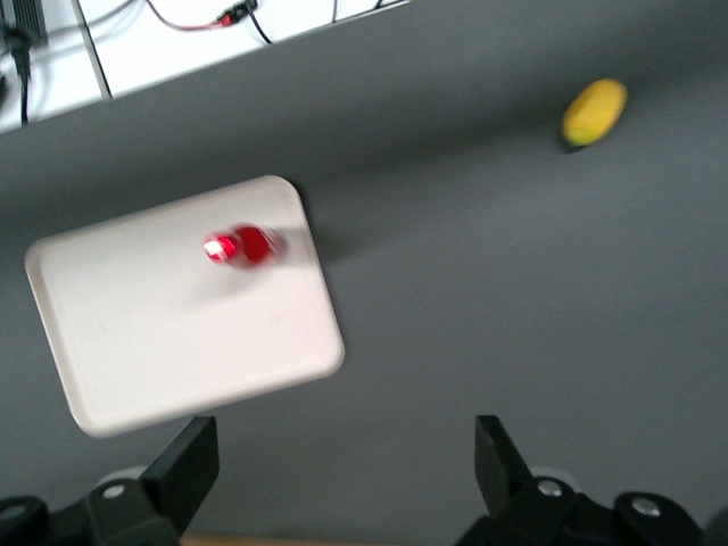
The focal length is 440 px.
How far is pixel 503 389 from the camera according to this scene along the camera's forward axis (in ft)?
1.92

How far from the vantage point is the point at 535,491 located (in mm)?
92

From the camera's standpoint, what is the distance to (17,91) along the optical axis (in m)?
0.57

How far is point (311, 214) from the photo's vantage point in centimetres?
57.3

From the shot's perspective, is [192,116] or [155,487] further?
[192,116]

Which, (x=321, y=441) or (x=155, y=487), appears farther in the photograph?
(x=321, y=441)

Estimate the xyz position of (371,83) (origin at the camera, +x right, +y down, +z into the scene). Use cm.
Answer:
(0.3, -24.6, 56.4)

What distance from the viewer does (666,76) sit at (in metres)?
0.56

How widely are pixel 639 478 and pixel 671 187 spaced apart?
395mm

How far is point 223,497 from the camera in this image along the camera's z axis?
1.942 feet

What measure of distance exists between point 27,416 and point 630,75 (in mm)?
918

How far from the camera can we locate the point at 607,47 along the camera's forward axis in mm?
562

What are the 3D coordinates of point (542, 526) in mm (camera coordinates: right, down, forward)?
(33, 48, 82)

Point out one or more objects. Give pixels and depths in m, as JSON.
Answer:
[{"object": "tray", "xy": [149, 330], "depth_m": 0.579}]

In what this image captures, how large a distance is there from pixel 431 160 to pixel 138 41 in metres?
0.42

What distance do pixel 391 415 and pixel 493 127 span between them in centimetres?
40.2

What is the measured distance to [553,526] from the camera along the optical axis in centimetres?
8.2
